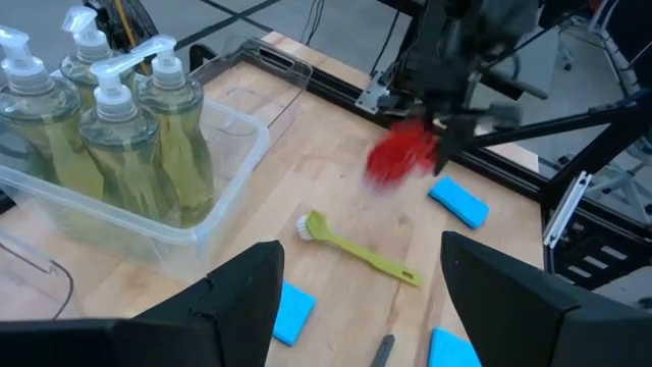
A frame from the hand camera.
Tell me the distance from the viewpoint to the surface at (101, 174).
346 mm
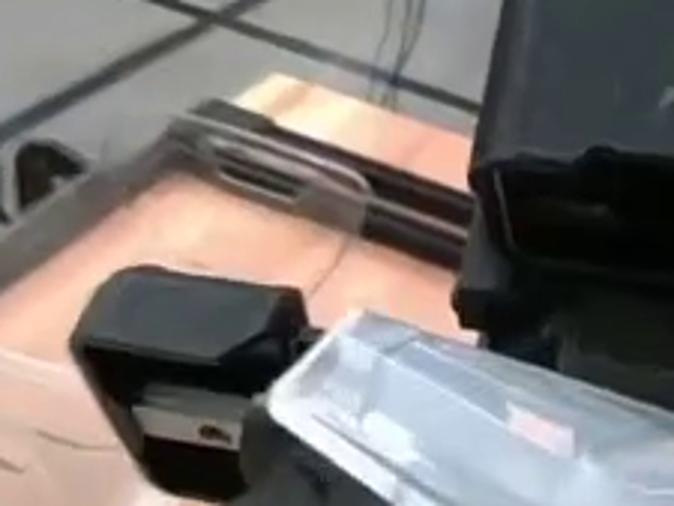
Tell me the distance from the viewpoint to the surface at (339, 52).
2993 mm
